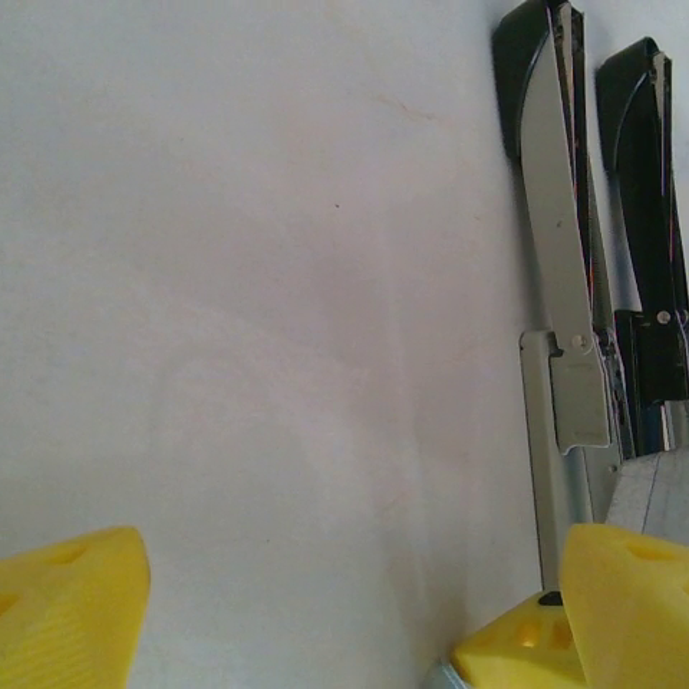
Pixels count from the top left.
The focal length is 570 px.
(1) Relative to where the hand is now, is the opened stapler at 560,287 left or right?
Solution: Right.
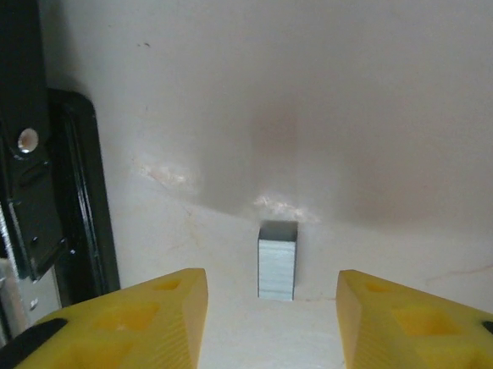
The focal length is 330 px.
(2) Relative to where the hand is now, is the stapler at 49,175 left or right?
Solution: Left.
